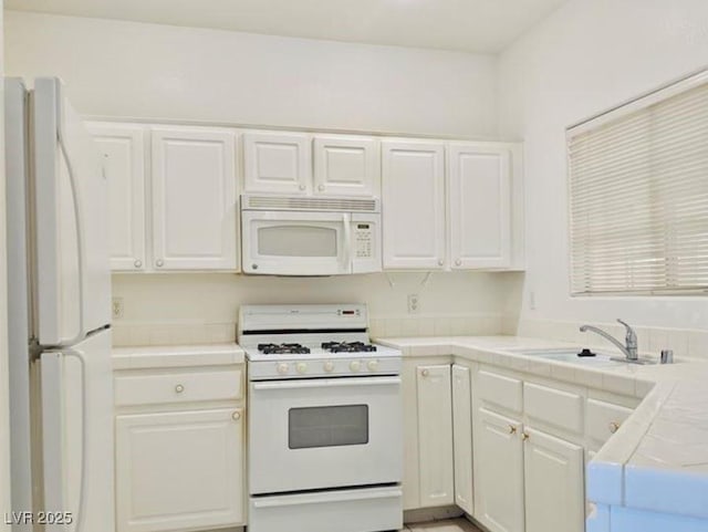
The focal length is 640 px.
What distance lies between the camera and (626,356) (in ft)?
8.51

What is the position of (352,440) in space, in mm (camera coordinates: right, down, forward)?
(-8, 830, 3047)

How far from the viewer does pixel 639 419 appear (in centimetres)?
115

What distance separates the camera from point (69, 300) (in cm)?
136

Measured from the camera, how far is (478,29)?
3.65 metres

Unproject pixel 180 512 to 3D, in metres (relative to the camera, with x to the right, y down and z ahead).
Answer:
(-0.79, 1.12, 2.92)

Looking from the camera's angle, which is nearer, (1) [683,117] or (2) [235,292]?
(1) [683,117]

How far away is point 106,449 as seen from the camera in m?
1.94

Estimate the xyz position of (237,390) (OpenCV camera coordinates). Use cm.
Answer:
(-55, 58, 300)

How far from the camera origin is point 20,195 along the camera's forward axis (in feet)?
4.17

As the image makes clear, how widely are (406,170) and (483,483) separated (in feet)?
5.48

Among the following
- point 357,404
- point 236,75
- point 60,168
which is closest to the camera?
point 60,168

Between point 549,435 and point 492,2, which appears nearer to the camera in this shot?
point 549,435

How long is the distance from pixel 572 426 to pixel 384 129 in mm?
2168

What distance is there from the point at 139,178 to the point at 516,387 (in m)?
2.04

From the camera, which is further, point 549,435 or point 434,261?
point 434,261

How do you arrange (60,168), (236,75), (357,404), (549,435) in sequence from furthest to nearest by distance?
(236,75) > (357,404) > (549,435) > (60,168)

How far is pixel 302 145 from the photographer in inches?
134

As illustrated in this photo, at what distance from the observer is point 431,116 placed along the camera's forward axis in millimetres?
3938

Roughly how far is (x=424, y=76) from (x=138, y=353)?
7.63ft

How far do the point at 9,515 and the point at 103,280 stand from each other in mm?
747

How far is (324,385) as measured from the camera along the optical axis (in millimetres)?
3010

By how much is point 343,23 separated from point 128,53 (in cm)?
118
